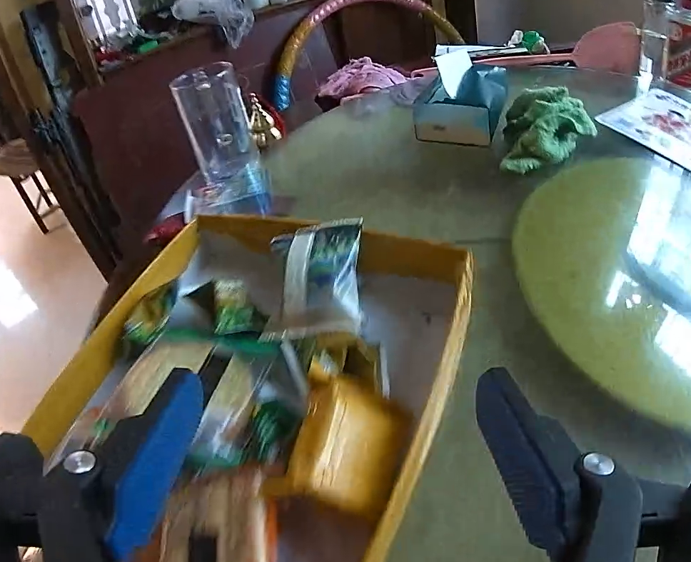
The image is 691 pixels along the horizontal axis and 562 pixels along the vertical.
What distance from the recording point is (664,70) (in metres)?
0.543

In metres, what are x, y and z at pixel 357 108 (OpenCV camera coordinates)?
(0.017, -0.229, 0.556)

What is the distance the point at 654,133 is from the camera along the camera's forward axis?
1.379 feet

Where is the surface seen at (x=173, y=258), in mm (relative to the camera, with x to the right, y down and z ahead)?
(-135, -17, 328)

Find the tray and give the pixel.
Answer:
(417,427)

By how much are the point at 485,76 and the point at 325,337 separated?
0.375 m

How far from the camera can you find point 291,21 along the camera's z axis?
1187 mm

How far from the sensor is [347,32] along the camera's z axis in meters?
1.307

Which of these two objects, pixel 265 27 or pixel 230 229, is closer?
pixel 230 229

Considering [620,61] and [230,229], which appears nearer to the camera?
[230,229]

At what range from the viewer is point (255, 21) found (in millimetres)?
1133

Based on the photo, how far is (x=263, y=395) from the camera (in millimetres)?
229

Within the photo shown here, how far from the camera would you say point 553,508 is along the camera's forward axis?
6.8 cm

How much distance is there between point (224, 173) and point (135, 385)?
1.156ft

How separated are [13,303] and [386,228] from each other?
207.6 centimetres

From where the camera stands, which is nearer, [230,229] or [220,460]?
[220,460]

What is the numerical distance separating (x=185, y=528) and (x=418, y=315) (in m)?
0.190

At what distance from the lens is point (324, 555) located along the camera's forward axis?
185 millimetres
